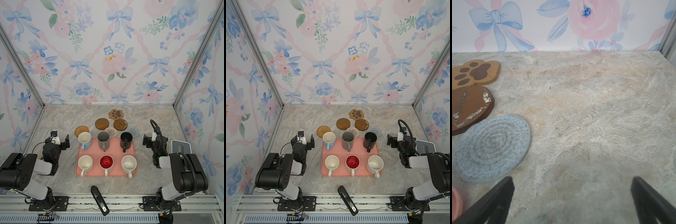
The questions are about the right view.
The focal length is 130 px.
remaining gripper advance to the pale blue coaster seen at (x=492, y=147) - 8 centimeters
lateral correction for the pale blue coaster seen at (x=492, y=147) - Left 11 centimeters
